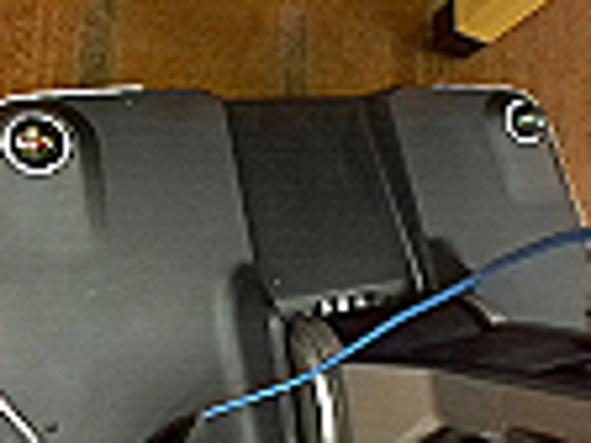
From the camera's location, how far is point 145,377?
1.254 ft

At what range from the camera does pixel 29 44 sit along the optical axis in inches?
26.62

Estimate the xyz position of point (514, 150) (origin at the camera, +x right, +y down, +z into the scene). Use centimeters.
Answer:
(26.1, -8.5, 58.7)

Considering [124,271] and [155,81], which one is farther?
[155,81]

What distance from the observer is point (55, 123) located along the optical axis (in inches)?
16.10

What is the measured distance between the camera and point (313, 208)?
509 millimetres

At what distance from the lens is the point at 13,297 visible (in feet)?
1.227

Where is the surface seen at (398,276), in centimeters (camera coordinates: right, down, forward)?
(10.9, 5.9, 51.3)

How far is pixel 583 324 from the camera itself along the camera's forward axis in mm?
555

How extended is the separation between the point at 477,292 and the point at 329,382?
0.248 metres

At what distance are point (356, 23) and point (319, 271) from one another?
587 millimetres

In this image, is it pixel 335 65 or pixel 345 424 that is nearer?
pixel 345 424

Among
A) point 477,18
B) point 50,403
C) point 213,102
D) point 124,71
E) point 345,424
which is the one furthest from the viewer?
point 477,18

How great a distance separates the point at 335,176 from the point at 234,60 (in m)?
0.366

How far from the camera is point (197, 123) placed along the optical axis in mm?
461

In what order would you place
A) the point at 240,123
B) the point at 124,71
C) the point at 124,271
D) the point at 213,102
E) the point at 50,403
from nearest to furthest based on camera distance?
1. the point at 50,403
2. the point at 124,271
3. the point at 213,102
4. the point at 240,123
5. the point at 124,71

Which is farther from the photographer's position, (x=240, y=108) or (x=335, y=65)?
(x=335, y=65)

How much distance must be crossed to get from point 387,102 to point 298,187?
0.477 ft

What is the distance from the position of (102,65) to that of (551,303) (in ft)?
2.231

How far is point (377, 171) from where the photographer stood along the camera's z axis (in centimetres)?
55.3

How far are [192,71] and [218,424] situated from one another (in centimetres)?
56.5

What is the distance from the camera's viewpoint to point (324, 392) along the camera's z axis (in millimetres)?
336

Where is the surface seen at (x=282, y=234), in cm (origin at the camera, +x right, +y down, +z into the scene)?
(-1.4, 1.4, 48.5)
